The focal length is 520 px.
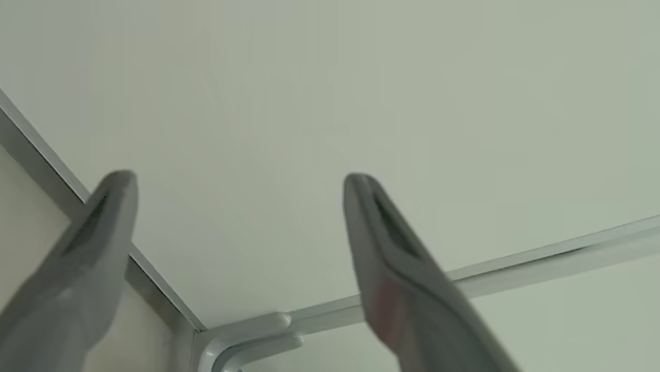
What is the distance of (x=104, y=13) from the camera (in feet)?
1.796

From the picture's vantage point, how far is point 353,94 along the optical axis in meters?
0.659

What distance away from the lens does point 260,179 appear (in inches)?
28.89

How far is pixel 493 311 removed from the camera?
97.1cm

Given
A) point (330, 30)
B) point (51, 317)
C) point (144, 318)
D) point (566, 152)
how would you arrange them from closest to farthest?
point (51, 317) → point (330, 30) → point (566, 152) → point (144, 318)

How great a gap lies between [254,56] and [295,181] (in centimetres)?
20.6

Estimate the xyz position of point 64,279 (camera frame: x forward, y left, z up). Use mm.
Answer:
(72, 39, -14)

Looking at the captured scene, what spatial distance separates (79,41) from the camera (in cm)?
56.5

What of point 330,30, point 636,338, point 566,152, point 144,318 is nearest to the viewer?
point 330,30

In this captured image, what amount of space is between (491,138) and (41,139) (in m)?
0.611

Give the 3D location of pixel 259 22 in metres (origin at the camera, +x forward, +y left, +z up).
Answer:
(0.581, 0.080, 0.189)

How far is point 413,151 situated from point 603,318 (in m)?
0.539

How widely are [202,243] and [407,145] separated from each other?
351mm

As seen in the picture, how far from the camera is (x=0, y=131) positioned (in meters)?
0.677

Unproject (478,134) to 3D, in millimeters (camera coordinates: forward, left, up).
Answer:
(720, -192, 69)

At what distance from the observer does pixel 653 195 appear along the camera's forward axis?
0.822 meters

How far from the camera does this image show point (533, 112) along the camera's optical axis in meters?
0.705

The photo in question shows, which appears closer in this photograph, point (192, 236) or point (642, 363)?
point (192, 236)

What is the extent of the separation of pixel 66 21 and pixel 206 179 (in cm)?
28.7

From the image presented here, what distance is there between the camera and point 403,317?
0.081m

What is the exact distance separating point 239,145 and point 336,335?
47.2 cm

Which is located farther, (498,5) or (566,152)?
(566,152)

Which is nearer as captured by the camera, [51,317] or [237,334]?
[51,317]
